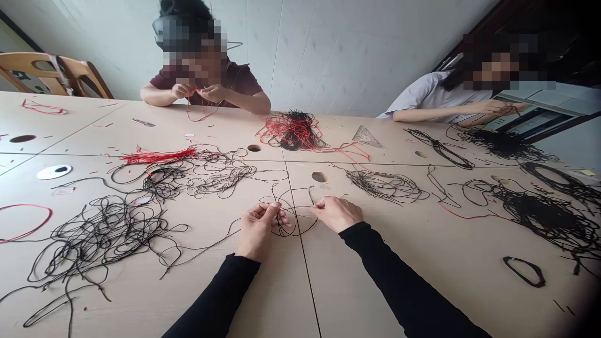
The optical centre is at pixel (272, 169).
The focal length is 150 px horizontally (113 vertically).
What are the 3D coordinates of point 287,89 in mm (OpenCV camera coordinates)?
(160, -1104, 1542)

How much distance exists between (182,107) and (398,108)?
1.18m

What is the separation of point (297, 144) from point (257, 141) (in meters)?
0.15

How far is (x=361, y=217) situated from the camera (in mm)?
285

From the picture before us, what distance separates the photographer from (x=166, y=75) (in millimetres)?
521

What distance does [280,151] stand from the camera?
1.773ft

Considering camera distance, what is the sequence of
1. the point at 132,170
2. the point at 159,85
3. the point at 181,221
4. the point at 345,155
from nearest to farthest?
the point at 181,221
the point at 132,170
the point at 345,155
the point at 159,85

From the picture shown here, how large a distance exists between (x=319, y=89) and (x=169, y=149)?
1731 millimetres

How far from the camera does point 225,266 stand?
232 millimetres

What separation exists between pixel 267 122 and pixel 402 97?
82.0 cm

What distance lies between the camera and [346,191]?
1.401 feet

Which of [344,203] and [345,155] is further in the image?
[345,155]

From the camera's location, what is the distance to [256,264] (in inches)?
9.92

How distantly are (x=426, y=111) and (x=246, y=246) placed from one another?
1.13 m

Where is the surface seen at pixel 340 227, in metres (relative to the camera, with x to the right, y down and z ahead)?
(0.122, 0.137, 0.265)

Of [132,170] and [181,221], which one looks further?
[132,170]

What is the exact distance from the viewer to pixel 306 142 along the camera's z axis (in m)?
0.59

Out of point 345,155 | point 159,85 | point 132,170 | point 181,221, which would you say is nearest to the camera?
point 181,221

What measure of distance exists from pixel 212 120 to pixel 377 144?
2.430 ft

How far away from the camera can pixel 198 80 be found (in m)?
0.77

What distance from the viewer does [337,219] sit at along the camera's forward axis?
27.3 cm

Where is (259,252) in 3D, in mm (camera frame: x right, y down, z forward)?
(-22, 186, 252)
